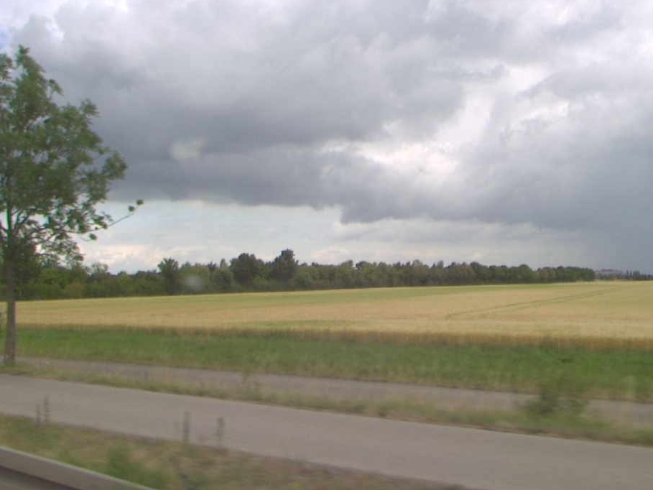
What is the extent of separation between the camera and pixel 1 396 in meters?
10.7

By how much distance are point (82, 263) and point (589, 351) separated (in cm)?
1364

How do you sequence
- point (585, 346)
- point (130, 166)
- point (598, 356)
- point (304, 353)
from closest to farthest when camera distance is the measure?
point (130, 166), point (598, 356), point (585, 346), point (304, 353)

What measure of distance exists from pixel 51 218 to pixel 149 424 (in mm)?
9055

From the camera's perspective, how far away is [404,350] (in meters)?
21.1

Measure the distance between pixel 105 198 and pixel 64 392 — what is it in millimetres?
6135

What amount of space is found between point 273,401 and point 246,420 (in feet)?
4.69

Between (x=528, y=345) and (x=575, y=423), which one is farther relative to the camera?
(x=528, y=345)

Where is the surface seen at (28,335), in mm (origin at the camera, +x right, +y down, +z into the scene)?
(-12911, 3819, 31123)

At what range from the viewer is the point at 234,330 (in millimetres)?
28289

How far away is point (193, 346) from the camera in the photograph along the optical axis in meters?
24.5

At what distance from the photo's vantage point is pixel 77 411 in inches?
371

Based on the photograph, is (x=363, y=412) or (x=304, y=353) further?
(x=304, y=353)

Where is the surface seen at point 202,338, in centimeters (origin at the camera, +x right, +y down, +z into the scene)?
(-470, 346, 2709)

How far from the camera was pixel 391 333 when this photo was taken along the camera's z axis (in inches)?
950

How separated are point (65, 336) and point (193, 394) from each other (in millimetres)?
21746

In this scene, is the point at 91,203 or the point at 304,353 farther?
the point at 304,353

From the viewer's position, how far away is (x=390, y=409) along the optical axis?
9.21 m

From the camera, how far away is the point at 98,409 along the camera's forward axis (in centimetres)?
953

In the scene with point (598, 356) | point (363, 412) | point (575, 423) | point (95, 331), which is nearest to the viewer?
point (575, 423)

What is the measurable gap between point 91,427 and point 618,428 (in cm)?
635

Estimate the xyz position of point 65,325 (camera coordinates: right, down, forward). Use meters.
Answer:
(-12.70, 3.83, 34.87)

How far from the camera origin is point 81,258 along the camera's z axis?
52.9ft
